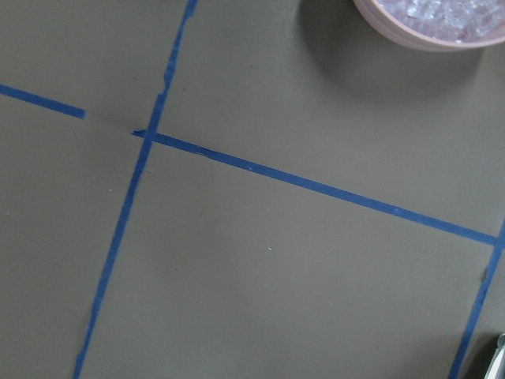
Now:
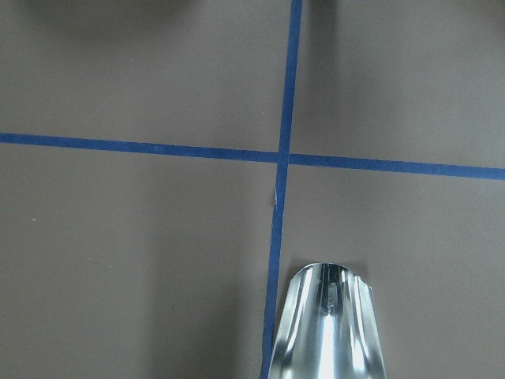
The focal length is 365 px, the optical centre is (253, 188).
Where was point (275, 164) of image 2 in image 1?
[491, 247]
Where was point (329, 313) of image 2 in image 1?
out of view
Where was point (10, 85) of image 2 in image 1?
[272, 121]
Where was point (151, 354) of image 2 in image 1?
out of view
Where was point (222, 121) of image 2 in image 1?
[458, 200]
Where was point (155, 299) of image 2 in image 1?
[364, 338]
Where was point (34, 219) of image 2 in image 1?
[269, 248]
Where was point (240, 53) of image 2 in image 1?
[487, 145]
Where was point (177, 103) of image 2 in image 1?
[424, 175]
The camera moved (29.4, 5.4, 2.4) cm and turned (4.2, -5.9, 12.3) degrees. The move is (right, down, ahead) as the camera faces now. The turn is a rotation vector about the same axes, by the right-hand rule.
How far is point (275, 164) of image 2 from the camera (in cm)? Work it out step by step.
Same point in image 1: (491, 247)
Lens distortion: small
With the camera's turn undone = (491, 247) rotated by (-4.2, 5.9, -12.3) degrees = (562, 219)
Shift in x = 562 - 275 = 287 px
Pixels from centre = 562 - 253 = 309 px
Depth = (focal length · move right - pixels from centre · move ahead) / shift = (365 · 29.4 - 309 · 2.4) / 287 = (10731 - 741.6) / 287 = 9989.4 / 287 = 34.8 cm
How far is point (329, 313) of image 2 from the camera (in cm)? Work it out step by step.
Same point in image 1: out of view, so can't triangulate
Depth by eye ≈ 32.0 cm
